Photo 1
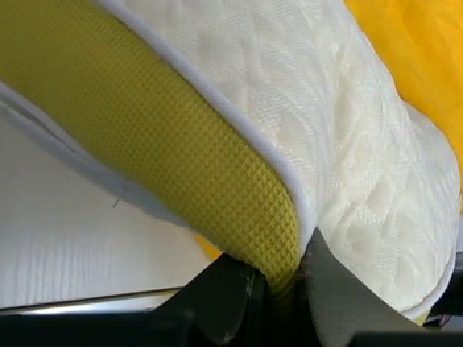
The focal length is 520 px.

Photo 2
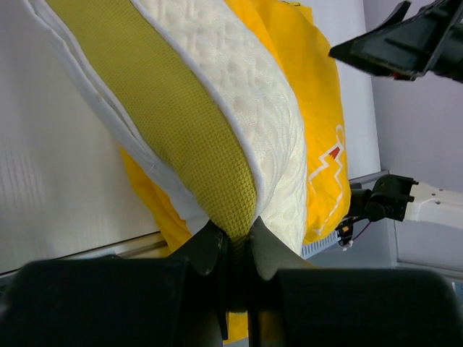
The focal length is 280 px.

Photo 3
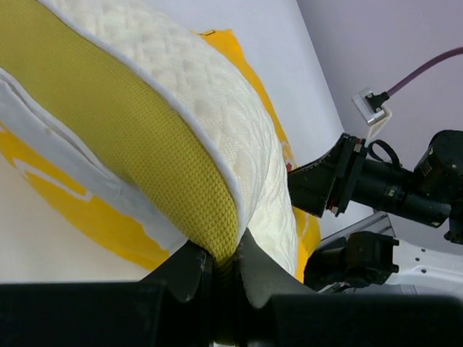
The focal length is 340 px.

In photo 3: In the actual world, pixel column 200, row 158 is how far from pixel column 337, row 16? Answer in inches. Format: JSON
{"answer_in": 35.9}
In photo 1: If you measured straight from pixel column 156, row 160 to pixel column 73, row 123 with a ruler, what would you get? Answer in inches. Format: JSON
{"answer_in": 0.9}
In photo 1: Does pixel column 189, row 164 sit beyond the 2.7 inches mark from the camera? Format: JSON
{"answer": true}
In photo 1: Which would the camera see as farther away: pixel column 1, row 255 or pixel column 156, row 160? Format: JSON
{"answer": "pixel column 1, row 255"}
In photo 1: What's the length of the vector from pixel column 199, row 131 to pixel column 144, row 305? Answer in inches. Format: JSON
{"answer_in": 12.1}
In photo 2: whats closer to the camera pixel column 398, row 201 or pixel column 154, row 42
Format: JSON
{"answer": "pixel column 154, row 42"}
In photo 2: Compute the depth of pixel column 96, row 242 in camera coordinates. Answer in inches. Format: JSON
{"answer_in": 12.2}
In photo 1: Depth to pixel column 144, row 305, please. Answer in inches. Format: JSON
{"answer_in": 15.6}
